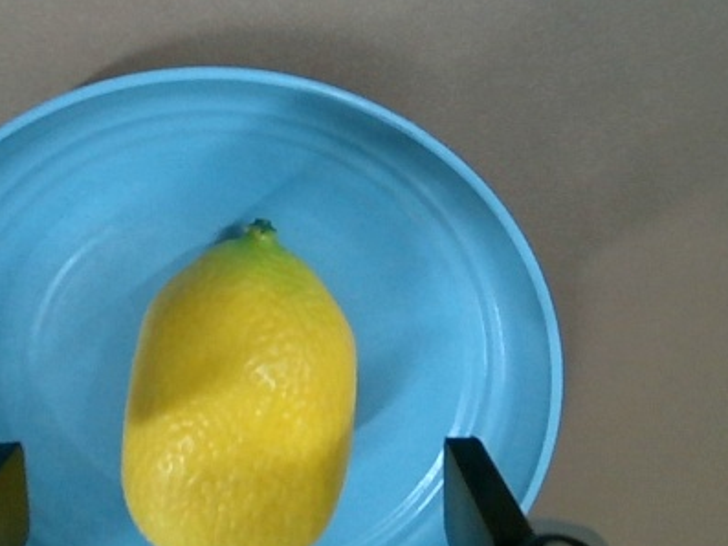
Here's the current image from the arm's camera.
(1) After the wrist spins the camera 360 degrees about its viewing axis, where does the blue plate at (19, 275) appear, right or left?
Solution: left
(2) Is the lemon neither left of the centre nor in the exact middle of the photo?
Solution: no
